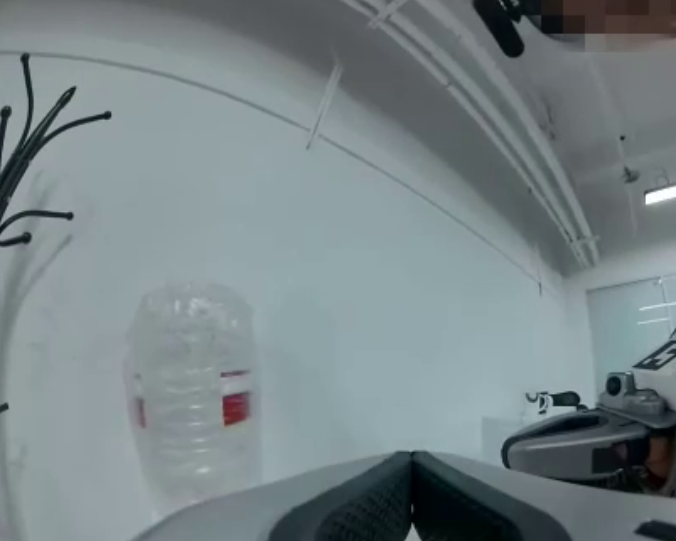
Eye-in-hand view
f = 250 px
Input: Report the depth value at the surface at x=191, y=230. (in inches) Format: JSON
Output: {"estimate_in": 31}
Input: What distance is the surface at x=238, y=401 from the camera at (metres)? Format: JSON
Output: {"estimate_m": 0.47}
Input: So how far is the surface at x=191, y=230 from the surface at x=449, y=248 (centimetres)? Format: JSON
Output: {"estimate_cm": 124}
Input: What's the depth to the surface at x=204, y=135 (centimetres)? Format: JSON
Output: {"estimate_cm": 89}
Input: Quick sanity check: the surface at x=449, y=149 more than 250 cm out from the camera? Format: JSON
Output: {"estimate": false}
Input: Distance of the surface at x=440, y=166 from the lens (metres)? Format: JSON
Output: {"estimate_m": 1.64}
